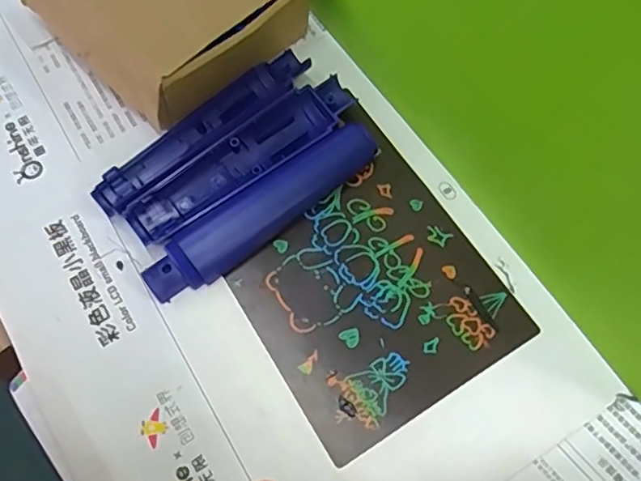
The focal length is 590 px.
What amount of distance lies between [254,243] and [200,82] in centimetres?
11.0

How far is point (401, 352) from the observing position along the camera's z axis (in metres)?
0.350

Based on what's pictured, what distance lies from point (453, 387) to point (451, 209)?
11.4cm

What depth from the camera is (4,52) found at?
16.88 inches

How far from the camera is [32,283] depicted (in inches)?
14.42

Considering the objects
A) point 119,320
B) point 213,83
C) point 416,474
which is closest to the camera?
point 416,474

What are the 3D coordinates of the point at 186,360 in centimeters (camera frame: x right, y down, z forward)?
(-7.9, 7.1, 34.5)

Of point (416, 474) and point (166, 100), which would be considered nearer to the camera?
point (416, 474)

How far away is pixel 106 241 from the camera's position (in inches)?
14.72

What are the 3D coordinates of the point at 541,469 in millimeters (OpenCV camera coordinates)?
(123, 127, 325)

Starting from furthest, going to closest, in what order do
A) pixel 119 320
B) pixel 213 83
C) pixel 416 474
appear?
pixel 213 83 → pixel 119 320 → pixel 416 474

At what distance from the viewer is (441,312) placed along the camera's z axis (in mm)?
359

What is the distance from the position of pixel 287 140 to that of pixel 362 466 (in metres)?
0.210

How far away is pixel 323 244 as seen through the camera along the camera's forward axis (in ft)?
1.237

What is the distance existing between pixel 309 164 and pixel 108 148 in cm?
14.2

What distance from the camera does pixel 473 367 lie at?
346mm

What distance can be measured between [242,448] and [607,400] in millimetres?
209

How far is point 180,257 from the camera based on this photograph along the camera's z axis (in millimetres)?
364

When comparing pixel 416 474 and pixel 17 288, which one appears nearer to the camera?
pixel 416 474

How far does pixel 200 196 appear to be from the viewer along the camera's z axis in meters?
0.388

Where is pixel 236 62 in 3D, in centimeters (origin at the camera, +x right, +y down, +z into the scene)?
(-5.6, -11.8, 39.0)

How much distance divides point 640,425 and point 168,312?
28.3 centimetres
